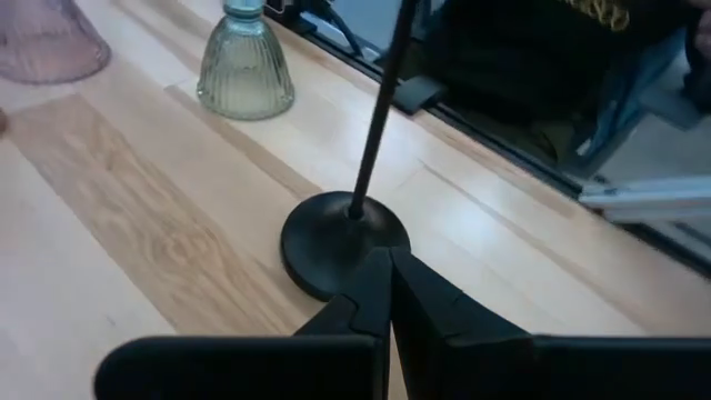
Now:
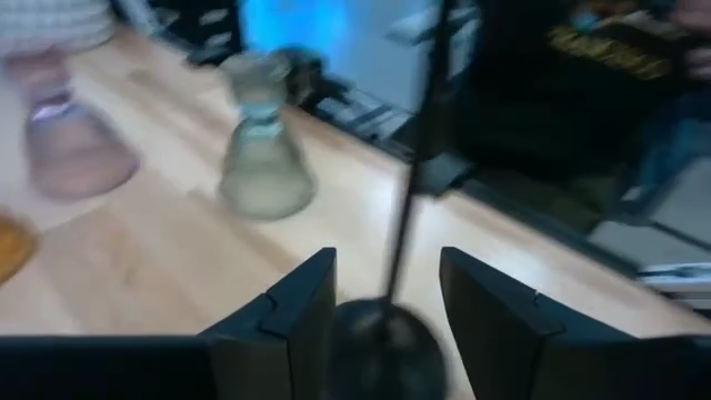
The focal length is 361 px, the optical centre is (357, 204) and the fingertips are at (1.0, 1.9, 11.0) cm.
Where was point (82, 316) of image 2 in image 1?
[67, 194]
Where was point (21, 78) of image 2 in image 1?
out of view
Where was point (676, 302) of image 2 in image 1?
[601, 217]
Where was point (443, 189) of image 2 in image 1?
[416, 108]
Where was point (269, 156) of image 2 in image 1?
[250, 56]
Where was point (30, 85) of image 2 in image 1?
out of view
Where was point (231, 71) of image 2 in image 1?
out of view
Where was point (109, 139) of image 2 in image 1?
[77, 25]
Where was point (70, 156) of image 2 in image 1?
[35, 38]
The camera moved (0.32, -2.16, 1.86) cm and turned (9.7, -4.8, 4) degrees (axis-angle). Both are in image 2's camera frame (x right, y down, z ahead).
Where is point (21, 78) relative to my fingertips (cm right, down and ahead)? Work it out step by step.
Same point in image 1: out of view, so can't triangulate
Depth ≈ 22.0 cm
Right of the camera ≈ -20.7 cm
Down from the camera ≈ -7.8 cm
Offset = (right, down, depth) − fingertips = (-20.7, -7.8, 22.0) − (1.0, 1.9, 11.0) = (-21.7, -9.7, 11.0) cm
Between the fingers? no
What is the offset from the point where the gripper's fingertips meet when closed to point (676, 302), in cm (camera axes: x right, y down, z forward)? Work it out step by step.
Same point in image 1: (601, 217)
Lens distortion: small
Corrected for the turn = (601, 217) rotated by (-9.7, 4.8, -4) degrees = (655, 262)
Parallax in y = 262 − 302 = -40 px
Pixels from centre = 262 − 204 = 58 px
Depth = (focal length × move down − pixels from centre × move ahead) ÷ parallax = (361 × (-2.16) − 58 × 1.86) ÷ (-40) = (-779.76 − 107.88) ÷ (-40) = -887.64 ÷ (-40) = 22.2 cm
Right of the camera ≈ 19.9 cm
Down from the camera ≈ 6.1 cm
Offset = (right, down, depth) − fingertips = (19.9, 6.1, 22.2) − (1.0, 1.9, 11.0) = (18.9, 4.2, 11.2) cm
Between the fingers? no
